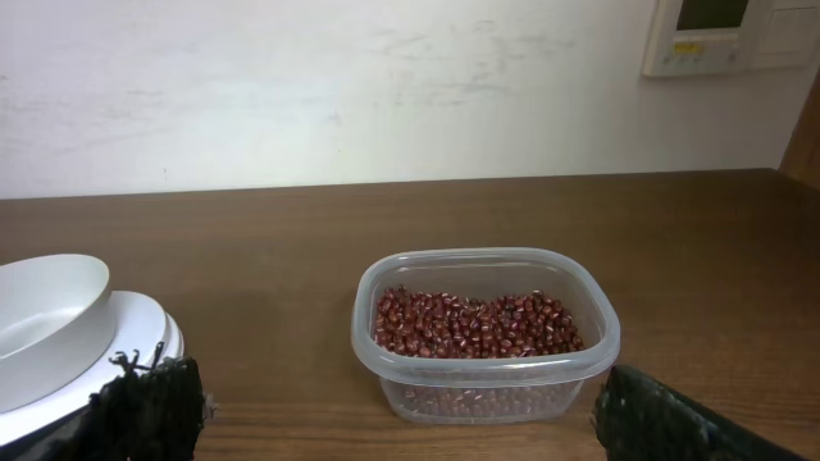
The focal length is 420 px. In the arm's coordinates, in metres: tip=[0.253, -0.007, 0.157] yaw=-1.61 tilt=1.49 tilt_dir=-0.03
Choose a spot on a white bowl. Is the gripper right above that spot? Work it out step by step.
White bowl: at (49, 341)
Going straight down, the gripper lands: below the image
Error right in the image: about -0.219 m
Error up in the image: about 0.114 m
Image right, in the arm's axes = (cos(yaw), sin(yaw)) = (cos(-1.61), sin(-1.61)) = (-0.039, -0.999)
Image up, in the arm's axes = (-sin(yaw), cos(yaw)) = (0.999, -0.039)
Move = error right * image right + error up * image up = -0.219 * (-0.039, -0.999) + 0.114 * (0.999, -0.039) = (0.122, 0.214) m
New position = tip + move = (0.253, -0.007) + (0.122, 0.214) = (0.375, 0.207) m
Length of the move = sqrt(0.122^2 + 0.214^2) = 0.246 m
Lined up (within 0.02 m)? 0.246 >= 0.02, so no
